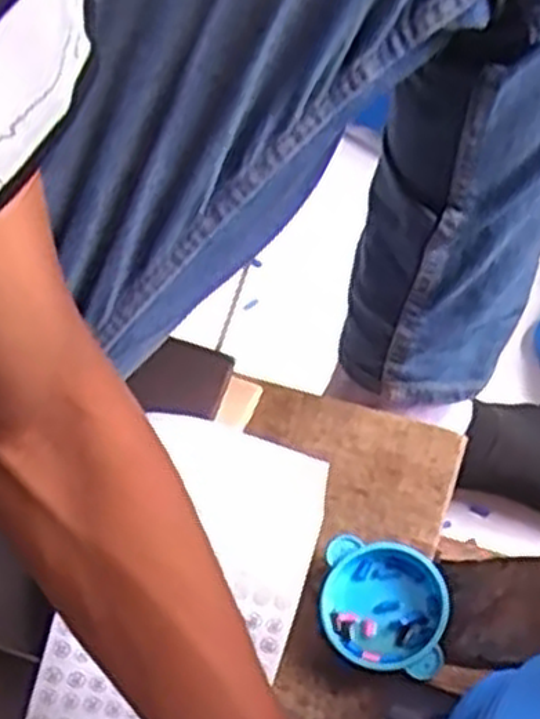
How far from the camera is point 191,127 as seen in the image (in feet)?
1.314

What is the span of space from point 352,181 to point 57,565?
0.498m

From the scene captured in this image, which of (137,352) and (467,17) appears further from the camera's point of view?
(137,352)

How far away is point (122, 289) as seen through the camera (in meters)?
0.424

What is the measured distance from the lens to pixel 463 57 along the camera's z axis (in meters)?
0.430

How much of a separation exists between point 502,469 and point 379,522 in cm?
11.4

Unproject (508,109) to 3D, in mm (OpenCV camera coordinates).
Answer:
(105, -107, 431)

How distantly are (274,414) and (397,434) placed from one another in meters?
0.078

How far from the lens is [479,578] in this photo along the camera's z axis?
1.711 feet

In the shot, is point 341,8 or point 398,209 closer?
point 341,8

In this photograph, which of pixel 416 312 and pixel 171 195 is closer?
pixel 171 195

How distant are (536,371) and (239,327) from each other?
0.756 feet

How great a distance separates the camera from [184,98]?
398 millimetres

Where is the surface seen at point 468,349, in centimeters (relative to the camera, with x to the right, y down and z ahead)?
(11.9, -0.5, 57.0)

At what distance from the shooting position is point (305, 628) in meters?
0.547

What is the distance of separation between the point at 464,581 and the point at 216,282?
221mm

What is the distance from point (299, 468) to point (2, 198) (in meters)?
0.302

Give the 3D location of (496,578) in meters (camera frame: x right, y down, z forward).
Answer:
(0.124, 0.120, 0.510)

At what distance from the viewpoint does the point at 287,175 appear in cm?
41.6

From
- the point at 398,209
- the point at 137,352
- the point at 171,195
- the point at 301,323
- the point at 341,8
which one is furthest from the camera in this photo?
the point at 301,323

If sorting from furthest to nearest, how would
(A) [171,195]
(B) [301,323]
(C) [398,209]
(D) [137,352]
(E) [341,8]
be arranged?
(B) [301,323] → (C) [398,209] → (D) [137,352] → (A) [171,195] → (E) [341,8]

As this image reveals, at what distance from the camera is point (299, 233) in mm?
793

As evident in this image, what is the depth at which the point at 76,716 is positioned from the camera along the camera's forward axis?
526 millimetres
